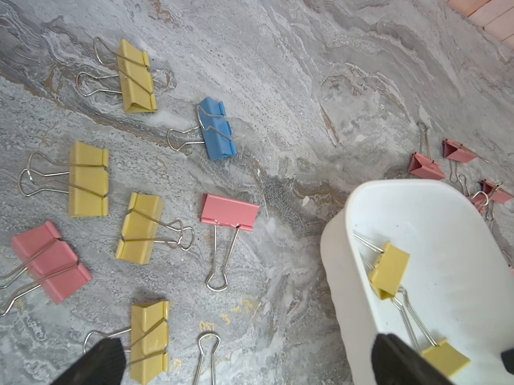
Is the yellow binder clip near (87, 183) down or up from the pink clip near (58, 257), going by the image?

up

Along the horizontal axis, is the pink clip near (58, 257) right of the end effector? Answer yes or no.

no

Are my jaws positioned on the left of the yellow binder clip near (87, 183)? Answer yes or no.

no

